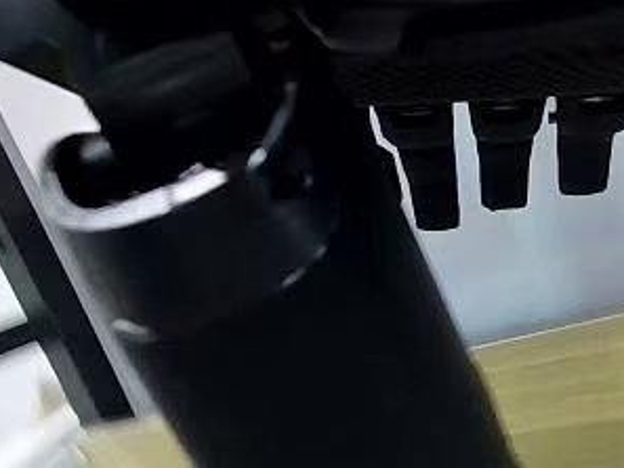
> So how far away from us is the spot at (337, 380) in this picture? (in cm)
Around 6.5 centimetres.
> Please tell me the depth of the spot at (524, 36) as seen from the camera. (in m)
Roughly 0.059 metres.
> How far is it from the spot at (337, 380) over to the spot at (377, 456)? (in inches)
Approximately 0.4 inches.
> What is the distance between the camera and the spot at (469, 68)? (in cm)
The camera is 6.5 centimetres from the spot at (469, 68).
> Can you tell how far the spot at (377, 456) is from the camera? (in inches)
It's 2.7 inches away.
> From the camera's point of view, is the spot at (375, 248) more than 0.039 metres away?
Yes
